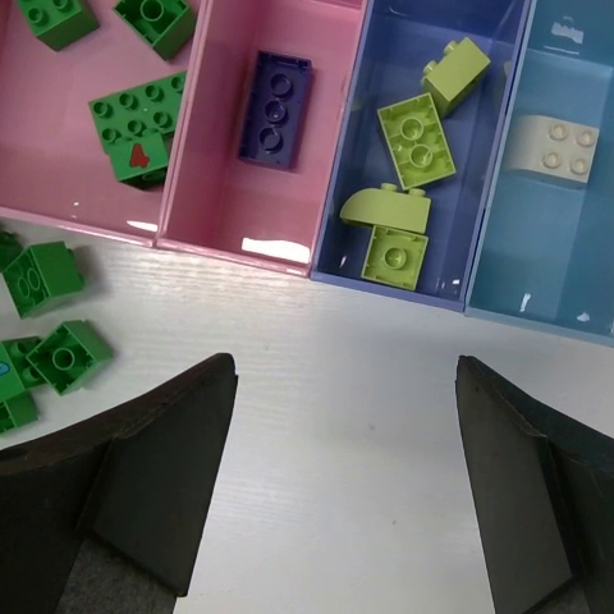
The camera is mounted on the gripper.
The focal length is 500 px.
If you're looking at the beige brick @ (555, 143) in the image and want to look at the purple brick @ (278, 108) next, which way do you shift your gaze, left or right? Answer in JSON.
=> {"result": "left"}
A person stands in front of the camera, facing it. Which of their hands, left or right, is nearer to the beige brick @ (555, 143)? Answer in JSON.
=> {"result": "left"}
